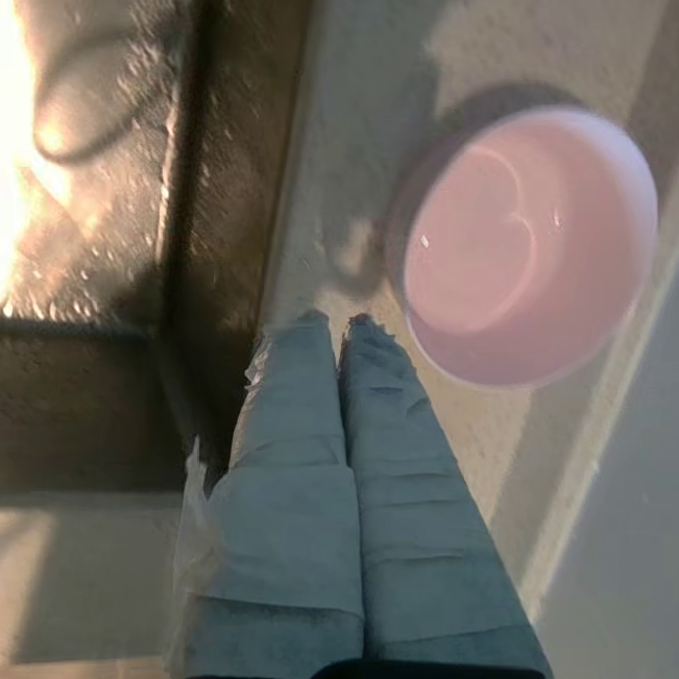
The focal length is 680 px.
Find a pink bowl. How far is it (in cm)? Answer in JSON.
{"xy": [518, 242], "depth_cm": 33.0}
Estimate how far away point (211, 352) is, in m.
0.399
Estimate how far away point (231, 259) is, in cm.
36.4
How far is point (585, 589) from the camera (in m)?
0.389
